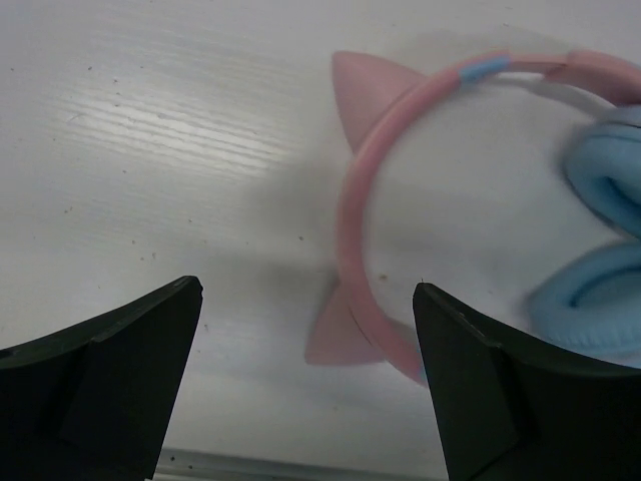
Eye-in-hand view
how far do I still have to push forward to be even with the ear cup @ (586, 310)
1.3 cm
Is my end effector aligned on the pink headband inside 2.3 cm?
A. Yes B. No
B.
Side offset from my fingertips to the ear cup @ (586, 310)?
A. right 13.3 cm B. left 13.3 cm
A.
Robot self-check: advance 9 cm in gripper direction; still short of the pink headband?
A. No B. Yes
B.
